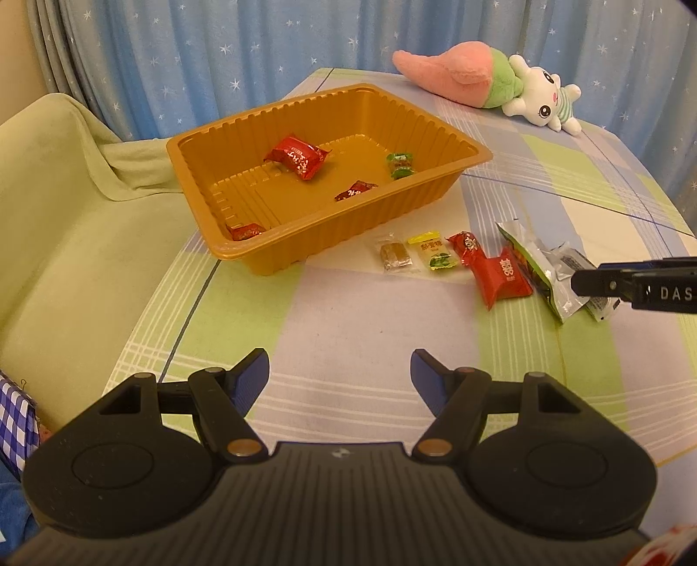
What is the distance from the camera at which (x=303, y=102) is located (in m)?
0.344

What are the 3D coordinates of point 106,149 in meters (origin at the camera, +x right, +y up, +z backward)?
(-0.792, 0.428, -0.824)

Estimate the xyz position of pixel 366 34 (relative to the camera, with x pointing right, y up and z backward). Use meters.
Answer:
(0.060, 0.578, -0.618)

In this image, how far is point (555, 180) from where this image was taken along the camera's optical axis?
1.226 ft

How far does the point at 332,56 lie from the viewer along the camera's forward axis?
0.674 meters

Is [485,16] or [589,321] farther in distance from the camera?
[485,16]

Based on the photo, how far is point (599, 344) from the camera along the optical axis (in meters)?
0.216

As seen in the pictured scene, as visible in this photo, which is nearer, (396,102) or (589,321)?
(589,321)

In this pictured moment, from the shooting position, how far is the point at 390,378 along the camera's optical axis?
20.8 centimetres

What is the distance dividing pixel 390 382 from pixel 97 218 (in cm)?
107.0

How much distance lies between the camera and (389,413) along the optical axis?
19.3cm

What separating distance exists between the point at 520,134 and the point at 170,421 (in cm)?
60.7

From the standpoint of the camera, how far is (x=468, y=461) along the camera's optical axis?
54 millimetres

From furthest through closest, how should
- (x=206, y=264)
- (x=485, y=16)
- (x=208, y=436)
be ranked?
(x=485, y=16) > (x=206, y=264) > (x=208, y=436)

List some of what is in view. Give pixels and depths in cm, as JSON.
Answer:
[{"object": "silver pouch", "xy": [540, 266], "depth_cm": 24.4}, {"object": "green candy", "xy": [400, 164], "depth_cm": 33.9}, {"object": "yellow packet", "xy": [434, 255], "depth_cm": 26.4}, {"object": "brown candy", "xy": [395, 255], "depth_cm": 26.5}, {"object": "green covered seat", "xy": [65, 227], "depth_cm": 76.1}, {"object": "red packet", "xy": [492, 270], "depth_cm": 23.2}]

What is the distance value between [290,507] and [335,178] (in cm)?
33.3

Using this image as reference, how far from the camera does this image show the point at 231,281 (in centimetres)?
25.8

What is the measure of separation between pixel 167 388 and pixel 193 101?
105.3 centimetres
